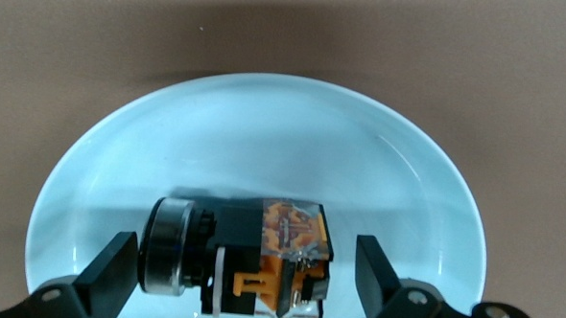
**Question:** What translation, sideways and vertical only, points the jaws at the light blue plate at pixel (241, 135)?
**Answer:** Left: 2 mm, up: 51 mm

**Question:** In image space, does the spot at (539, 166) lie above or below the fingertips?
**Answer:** Above

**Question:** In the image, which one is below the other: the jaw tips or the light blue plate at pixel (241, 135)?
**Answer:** The jaw tips

